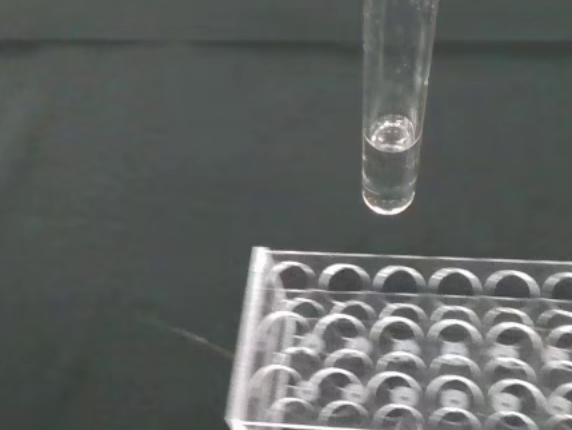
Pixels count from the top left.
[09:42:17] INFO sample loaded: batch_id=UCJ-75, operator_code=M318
I want to know how far the spot at pixel (76, 76) is from the rack at (510, 381). Tell me briefly.
Answer: Close to 13.4 inches.
How big is the depth gap between the spot at pixel (102, 19) and the rack at (510, 381)? Tell me briefly.
Answer: Close to 7.3 inches.
how far is the spot at pixel (199, 52) from the spot at pixel (102, 19) in real life
Tell me briefly.
Answer: I'd say 3.2 inches.
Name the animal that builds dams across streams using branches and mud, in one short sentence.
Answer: The beaver builds dams from branches and mud.
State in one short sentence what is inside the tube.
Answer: A clear liquid is in the tube.
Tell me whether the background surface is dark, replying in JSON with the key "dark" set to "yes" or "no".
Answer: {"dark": "yes"}
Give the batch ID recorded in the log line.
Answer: UCJ-75
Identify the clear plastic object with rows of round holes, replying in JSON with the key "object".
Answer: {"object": "test tube rack"}
